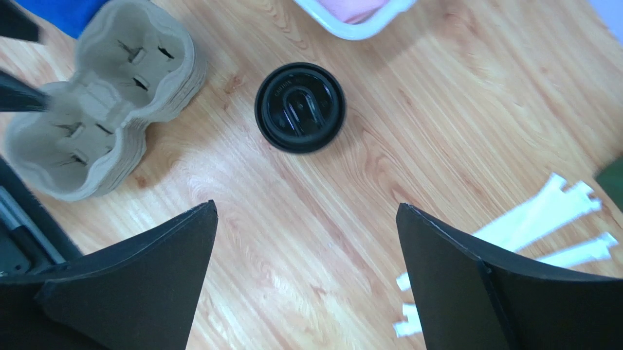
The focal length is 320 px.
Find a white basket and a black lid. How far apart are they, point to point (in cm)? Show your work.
White basket: at (351, 32), depth ≈ 29.2 cm
Black lid: at (299, 100), depth ≈ 29.3 cm
Gap across the image ≈ 8.0 cm
Depth gap = 29.3 − 29.2 = 0.1 cm
Total distance = √(gap across the image² + depth gap²) = √(8.0² + 0.1²) = 8.0 cm
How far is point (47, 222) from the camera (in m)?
0.398
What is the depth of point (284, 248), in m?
0.398
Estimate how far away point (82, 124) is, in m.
0.345
